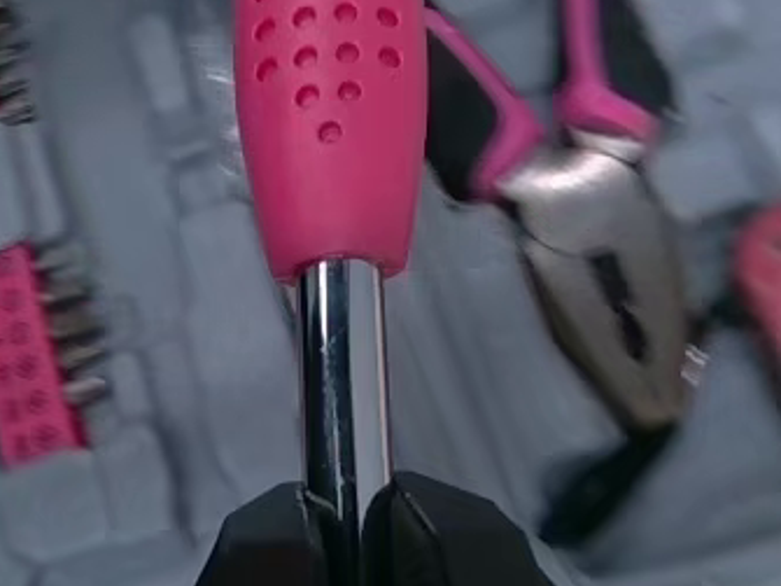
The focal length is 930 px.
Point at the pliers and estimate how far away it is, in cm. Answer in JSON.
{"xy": [597, 241], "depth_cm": 17.3}
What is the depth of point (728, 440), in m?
0.165
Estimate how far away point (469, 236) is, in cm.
17.9
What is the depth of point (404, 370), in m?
0.171
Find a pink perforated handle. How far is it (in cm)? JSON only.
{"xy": [329, 31], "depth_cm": 9.9}
